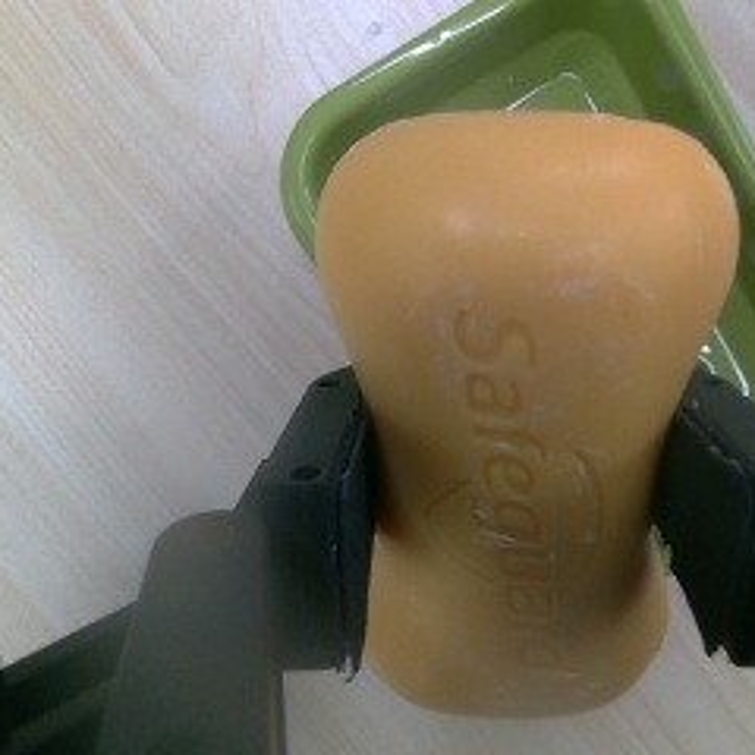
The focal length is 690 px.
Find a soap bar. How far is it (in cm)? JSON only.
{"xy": [526, 231], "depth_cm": 7.0}
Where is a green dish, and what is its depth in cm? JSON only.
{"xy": [605, 55], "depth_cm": 16.0}
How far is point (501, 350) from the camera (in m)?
0.075
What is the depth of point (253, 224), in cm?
17.8
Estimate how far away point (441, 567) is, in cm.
9.0
